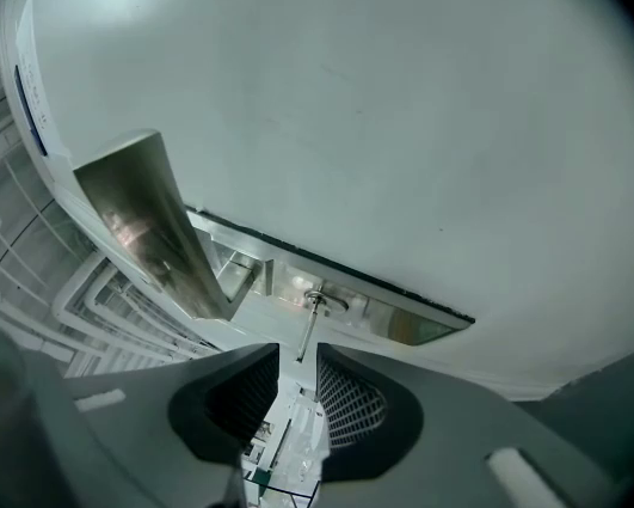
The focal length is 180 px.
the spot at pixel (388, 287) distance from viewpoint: 13.0 centimeters.
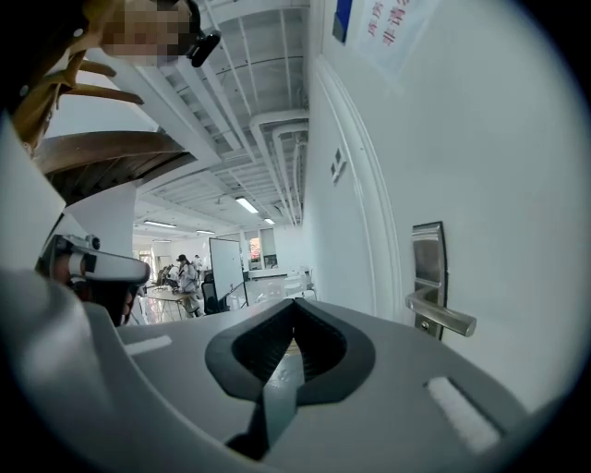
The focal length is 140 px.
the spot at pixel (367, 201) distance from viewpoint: 38.6 centimeters.
